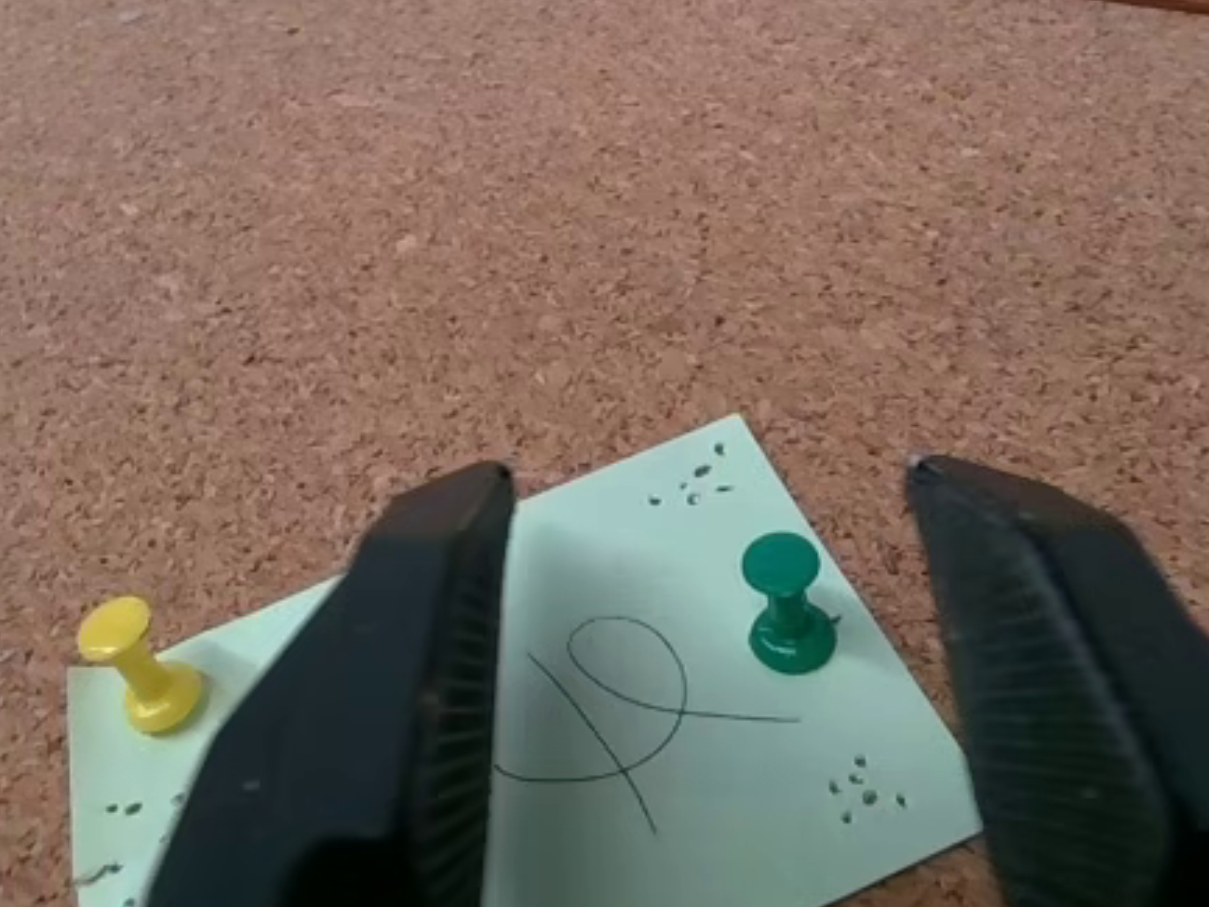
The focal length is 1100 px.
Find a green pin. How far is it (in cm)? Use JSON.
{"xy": [783, 598], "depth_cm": 9.3}
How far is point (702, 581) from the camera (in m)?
0.108
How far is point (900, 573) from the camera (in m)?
0.105
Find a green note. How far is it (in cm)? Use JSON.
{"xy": [534, 774], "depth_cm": 9.6}
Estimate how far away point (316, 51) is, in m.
0.203
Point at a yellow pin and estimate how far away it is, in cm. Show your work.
Position in the image: (138, 662)
Edges: (95, 607), (185, 724)
Apparent span = √((185 − 95)² + (724 − 607)²) = 148 px
Actual span ≈ 1.4 cm
Depth = focal length × actual span / apparent span = 1100 × 1.4 / 148 = 10.4 cm
